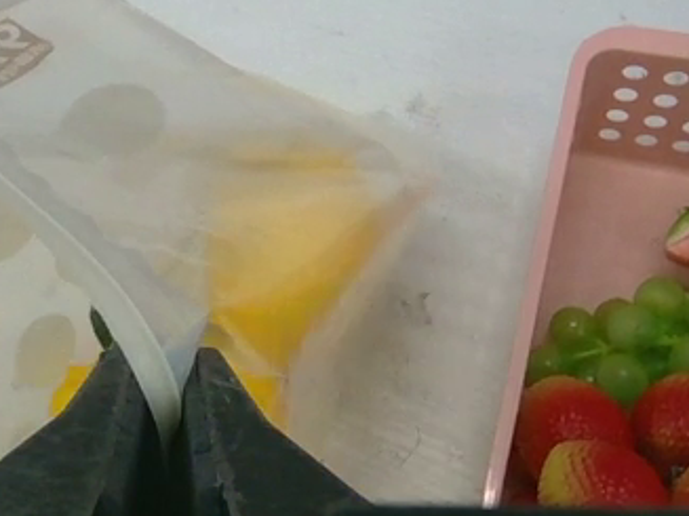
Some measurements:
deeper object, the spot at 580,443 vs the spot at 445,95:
The spot at 445,95.
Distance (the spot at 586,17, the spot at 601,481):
25.0 cm.
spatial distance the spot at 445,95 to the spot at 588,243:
9.7 cm.
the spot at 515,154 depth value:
44.2 cm.
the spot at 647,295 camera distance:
38.3 cm.
